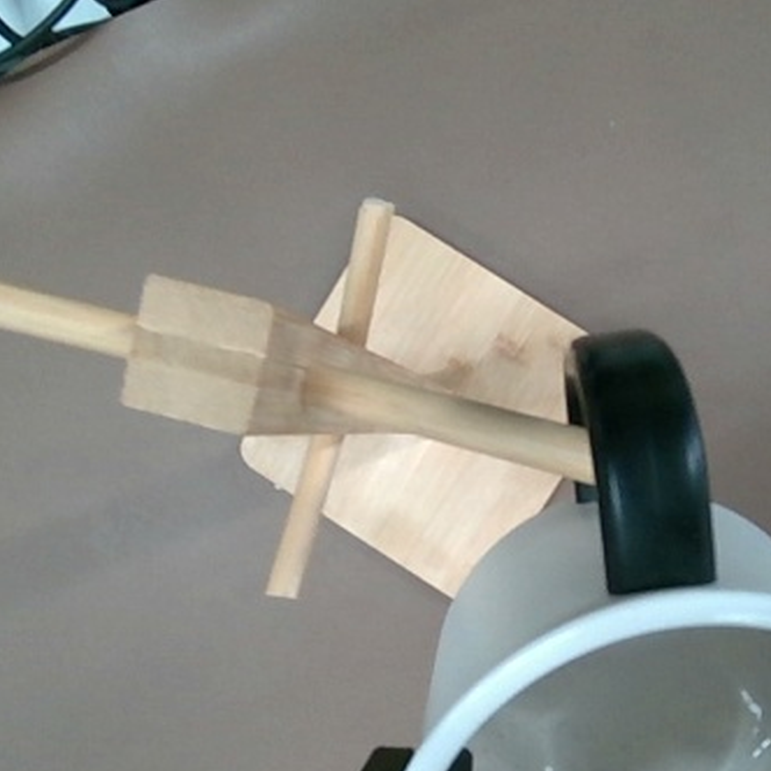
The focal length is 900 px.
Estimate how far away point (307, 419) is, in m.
0.19
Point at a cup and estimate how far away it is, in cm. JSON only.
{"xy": [674, 711], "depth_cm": 20.7}
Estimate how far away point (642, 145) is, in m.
0.48
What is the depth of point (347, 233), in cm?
50.0
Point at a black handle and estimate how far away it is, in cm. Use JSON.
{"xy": [623, 377], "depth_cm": 13.0}
